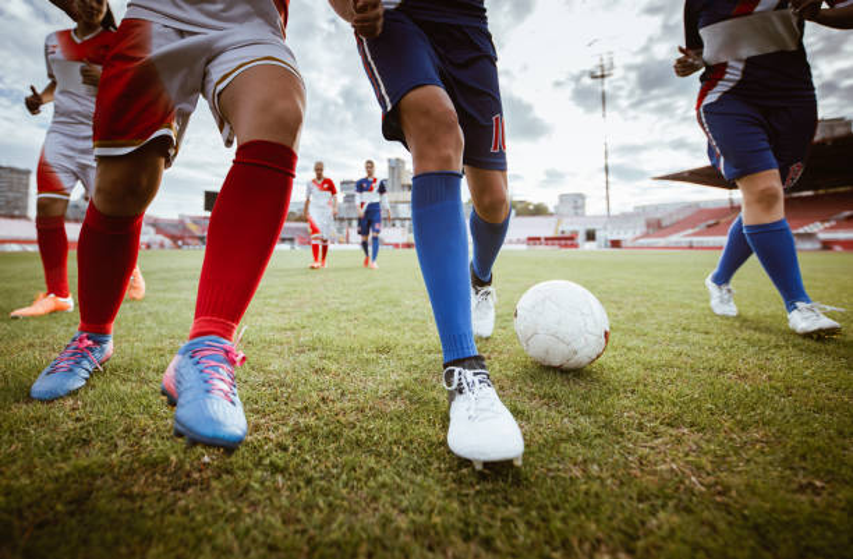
<question>Distance, the soccer ball at (562, 325) to the spot at pixel (760, 230) (cm)? No need to be exact.</question>
<answer>92cm</answer>
<question>What's the camera depth reading for the white cleat at (480, 417) (cm)? No need to be exact.</question>
<answer>66cm</answer>
<question>What's the distance between the blue sock at (445, 258) and the red sock at (243, 234) (cm)? No need to be exact.</question>
<answer>36cm</answer>
<question>I want to know how far the blue cleat at (206, 392) is from the white cleat at (480, 417). I need it in cm. No need to be exact.</question>
<answer>40cm</answer>
<question>How far is the blue cleat at (206, 392) from where the picture was taken (cm)? No need to be exact.</question>
<answer>63cm</answer>
